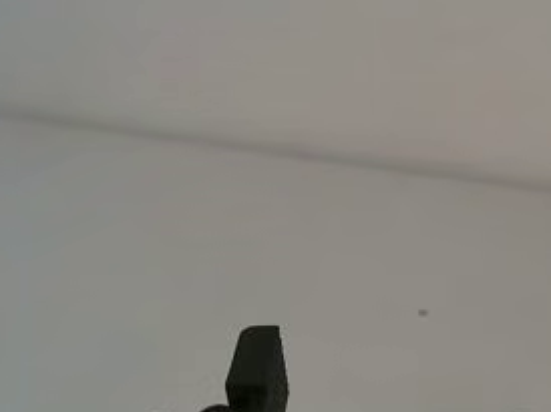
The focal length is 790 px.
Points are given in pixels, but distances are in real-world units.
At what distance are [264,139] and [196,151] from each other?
0.157 ft

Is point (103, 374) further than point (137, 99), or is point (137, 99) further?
point (137, 99)

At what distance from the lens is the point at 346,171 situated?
0.518m

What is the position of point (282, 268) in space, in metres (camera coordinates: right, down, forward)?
(0.005, 0.033, 0.425)

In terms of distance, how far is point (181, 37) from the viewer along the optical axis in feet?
1.806

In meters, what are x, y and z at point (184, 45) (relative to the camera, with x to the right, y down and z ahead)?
(-0.059, -0.107, 0.552)

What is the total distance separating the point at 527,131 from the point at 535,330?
0.155 meters

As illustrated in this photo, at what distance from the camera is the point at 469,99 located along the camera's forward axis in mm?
475

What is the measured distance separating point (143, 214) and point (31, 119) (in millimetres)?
182

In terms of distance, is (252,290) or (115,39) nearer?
(252,290)

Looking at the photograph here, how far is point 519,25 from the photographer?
1.443ft

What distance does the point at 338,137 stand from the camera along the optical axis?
1.740ft

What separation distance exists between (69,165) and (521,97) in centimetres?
29.9

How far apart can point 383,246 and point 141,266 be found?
13.0 centimetres

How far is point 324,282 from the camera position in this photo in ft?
1.339

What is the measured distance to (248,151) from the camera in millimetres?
560

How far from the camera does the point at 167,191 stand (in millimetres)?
513

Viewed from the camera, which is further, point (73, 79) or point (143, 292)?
point (73, 79)

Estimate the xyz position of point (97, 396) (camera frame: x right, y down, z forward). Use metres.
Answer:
(-0.075, 0.082, 0.353)

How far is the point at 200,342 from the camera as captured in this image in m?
0.377

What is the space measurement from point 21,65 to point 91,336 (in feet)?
0.977
